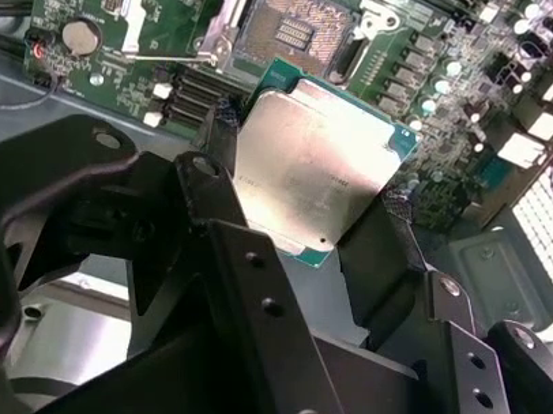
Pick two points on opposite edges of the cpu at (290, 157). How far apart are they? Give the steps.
Actual span ≈ 4.2 cm
Edge pixels: (239, 128), (370, 202)
Apparent span = √((370 - 239)² + (202 - 128)²) = 150 px
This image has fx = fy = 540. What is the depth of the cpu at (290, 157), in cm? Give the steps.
Depth = focal length · actual span / apparent span = 540 · 4.2 / 150 = 15.1 cm
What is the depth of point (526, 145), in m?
0.315
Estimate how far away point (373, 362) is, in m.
0.090
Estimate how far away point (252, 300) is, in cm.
7.8
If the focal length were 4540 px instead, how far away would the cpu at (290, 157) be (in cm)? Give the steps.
Depth = focal length · actual span / apparent span = 4540 · 4.2 / 150 = 127.1 cm
